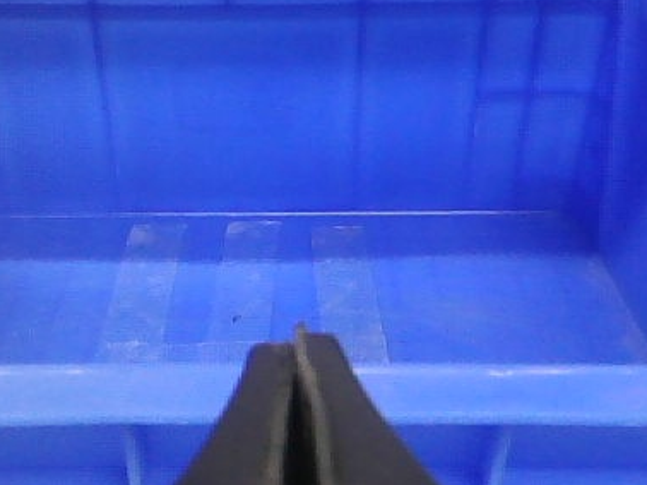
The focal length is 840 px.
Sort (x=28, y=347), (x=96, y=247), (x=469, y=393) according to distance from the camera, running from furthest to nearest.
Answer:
(x=96, y=247) → (x=28, y=347) → (x=469, y=393)

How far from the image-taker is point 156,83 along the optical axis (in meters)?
0.434

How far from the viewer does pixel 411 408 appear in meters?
0.156

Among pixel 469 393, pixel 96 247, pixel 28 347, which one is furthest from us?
pixel 96 247

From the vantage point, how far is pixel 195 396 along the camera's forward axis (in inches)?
6.12

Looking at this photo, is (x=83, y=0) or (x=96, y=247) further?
(x=96, y=247)

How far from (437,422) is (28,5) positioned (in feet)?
1.112

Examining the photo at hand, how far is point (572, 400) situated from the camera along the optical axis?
0.158 metres

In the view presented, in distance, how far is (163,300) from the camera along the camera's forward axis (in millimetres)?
413

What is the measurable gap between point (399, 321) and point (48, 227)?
0.209 m

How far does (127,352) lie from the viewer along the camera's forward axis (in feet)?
1.247

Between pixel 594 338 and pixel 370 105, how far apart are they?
160mm

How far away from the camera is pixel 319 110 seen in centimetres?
44.5

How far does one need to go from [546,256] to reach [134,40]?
0.797 ft

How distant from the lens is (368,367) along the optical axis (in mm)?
162

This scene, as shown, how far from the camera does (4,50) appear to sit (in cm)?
42.3

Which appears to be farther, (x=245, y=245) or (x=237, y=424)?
(x=245, y=245)

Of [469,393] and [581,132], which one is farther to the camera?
[581,132]

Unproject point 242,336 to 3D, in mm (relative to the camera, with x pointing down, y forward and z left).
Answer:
(43, 390, 38)

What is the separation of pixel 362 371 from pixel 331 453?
0.076 m

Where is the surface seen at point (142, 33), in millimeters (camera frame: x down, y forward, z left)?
(-107, 419, 92)

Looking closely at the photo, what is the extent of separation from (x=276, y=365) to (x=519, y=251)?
36.5 cm

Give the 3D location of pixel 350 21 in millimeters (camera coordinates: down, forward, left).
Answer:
(-112, 418, -14)
